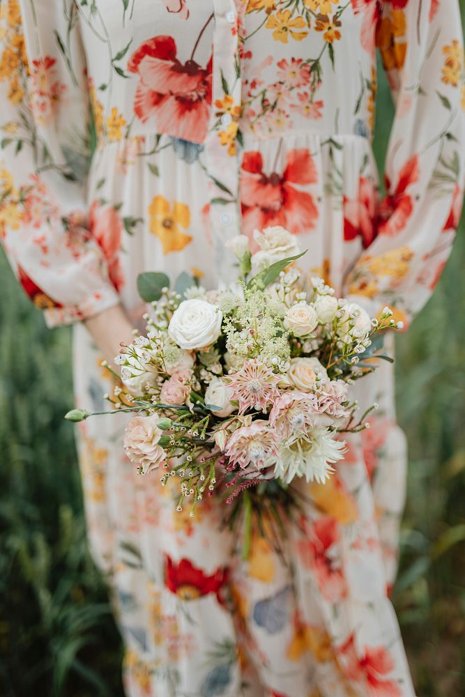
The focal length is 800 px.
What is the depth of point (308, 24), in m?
0.866
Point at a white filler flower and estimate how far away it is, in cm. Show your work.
Location: (309, 456)
Endpoints: (275, 470), (344, 442)
Span in the image = √((344 − 275)² + (470 − 442)²) = 74 px
Actual span ≈ 7.0 cm
Depth = focal length × actual span / span in the image = 800 × 7.0 / 74 = 75.7 cm
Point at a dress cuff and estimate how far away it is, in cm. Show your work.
Location: (82, 308)
Endpoints: (45, 322), (118, 295)
Span in the image = √((118 − 45)² + (322 − 295)²) = 78 px
Actual span ≈ 8.9 cm
Depth = focal length × actual span / span in the image = 800 × 8.9 / 78 = 91.3 cm
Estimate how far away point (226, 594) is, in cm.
97.2
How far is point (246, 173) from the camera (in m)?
0.903
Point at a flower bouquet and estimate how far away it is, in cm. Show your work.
Location: (245, 380)
Endpoints: (164, 484), (318, 277)
Span in the image = √((318 − 164)² + (484 − 277)²) = 258 px
Actual span ≈ 24.8 cm
Depth = focal length × actual span / span in the image = 800 × 24.8 / 258 = 76.9 cm
